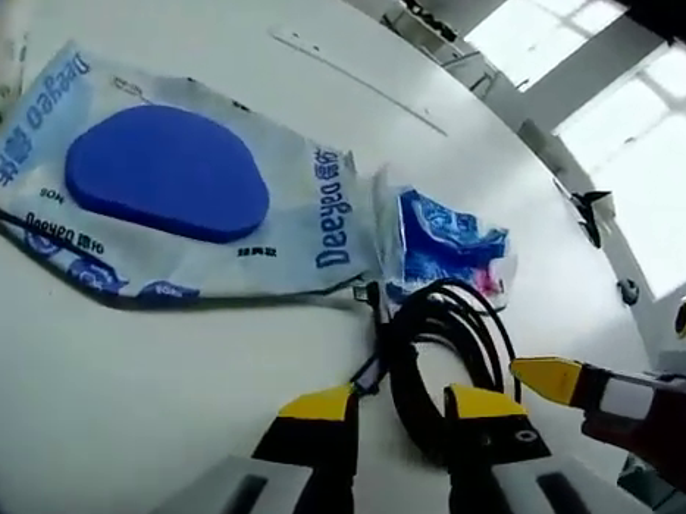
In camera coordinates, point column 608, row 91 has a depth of 172 centimeters.
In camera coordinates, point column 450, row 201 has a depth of 31 centimeters.
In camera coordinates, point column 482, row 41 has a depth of 324 centimeters.
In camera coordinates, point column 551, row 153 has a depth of 207 centimeters.
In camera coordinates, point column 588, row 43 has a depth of 185 centimeters.
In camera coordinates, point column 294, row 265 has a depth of 15 centimeters.
